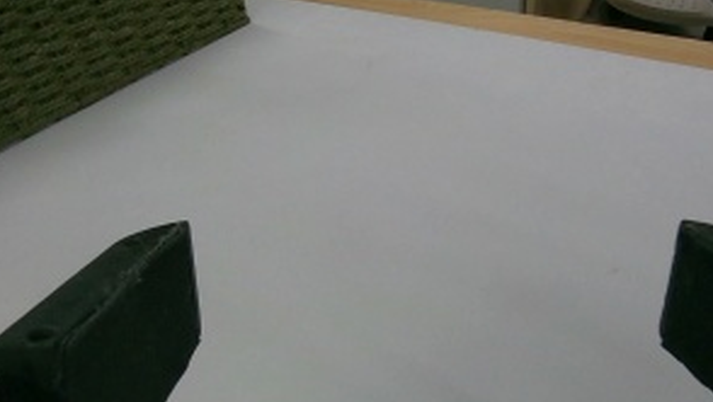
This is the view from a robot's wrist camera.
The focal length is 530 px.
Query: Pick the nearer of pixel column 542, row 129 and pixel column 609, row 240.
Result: pixel column 609, row 240
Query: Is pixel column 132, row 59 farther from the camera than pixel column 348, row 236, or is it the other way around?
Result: pixel column 132, row 59
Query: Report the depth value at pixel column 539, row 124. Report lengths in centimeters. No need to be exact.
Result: 34
